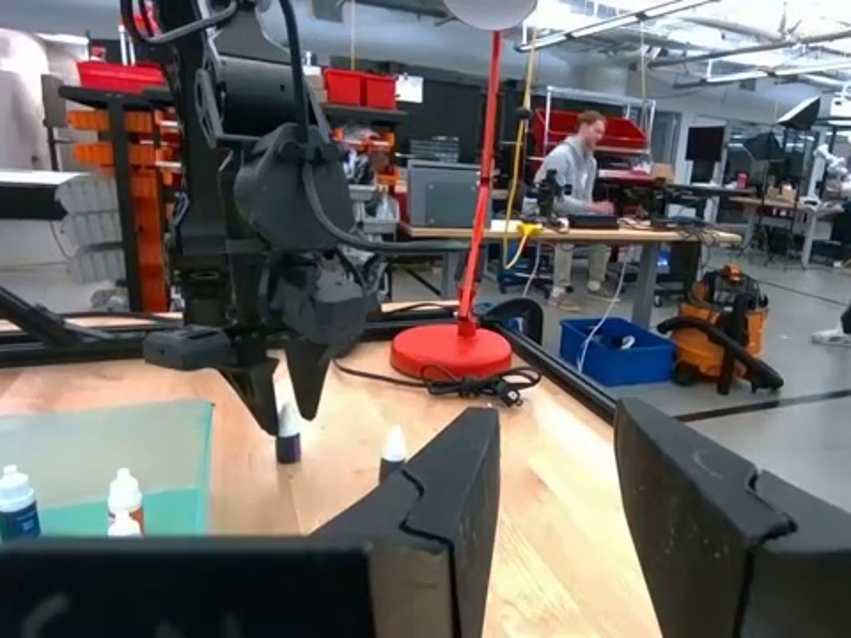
Question: Report the small bottle near (16,513)'s offset above or below the gripper's aim line in the gripper's own frame.
Answer: down by 0.173 metres

Question: How far to the side of the end effector does the white cap near (396,440) lie?
Answer: left by 0.092 metres

Question: am i left of the small bottle near (16,513)
Answer: nope

Question: So how far away from us is the small bottle near (16,513) in this picture?
Answer: approx. 0.343 metres

Question: After going 0.1 metres forward, am I still short of the white cap near (396,440)?
Answer: yep

